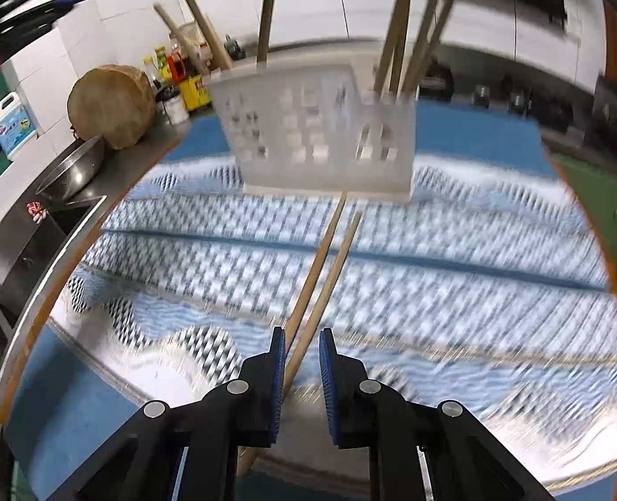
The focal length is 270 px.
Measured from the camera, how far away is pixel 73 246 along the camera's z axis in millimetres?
367

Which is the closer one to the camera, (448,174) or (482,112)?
(448,174)

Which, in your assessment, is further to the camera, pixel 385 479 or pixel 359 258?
pixel 359 258

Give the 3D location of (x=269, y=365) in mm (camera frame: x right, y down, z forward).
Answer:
(-14, 41, 90)

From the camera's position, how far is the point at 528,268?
17.8 centimetres

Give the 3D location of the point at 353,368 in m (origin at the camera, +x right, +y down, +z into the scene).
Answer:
(0.017, 0.042, 0.091)

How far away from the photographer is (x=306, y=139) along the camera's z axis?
232 millimetres

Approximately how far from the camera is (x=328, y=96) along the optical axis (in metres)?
0.19

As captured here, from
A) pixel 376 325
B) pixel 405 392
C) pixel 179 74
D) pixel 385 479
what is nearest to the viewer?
pixel 385 479

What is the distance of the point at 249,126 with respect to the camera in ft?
0.78

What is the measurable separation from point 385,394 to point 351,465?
0.319 ft

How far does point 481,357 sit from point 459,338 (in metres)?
0.02

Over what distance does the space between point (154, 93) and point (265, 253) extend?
28.34 inches

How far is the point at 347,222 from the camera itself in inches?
9.77

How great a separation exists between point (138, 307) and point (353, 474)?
238 millimetres

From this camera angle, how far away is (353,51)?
0.20m

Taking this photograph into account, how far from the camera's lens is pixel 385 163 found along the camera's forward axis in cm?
23.2

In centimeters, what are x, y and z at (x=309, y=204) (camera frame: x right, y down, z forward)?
(0.1, -4.7, 27.5)

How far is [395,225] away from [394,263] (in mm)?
41

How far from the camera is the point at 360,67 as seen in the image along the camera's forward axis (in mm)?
213

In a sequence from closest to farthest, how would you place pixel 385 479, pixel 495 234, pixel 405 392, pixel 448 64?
pixel 385 479 → pixel 405 392 → pixel 495 234 → pixel 448 64

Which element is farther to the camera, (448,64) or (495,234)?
(448,64)

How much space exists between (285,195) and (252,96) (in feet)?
0.38
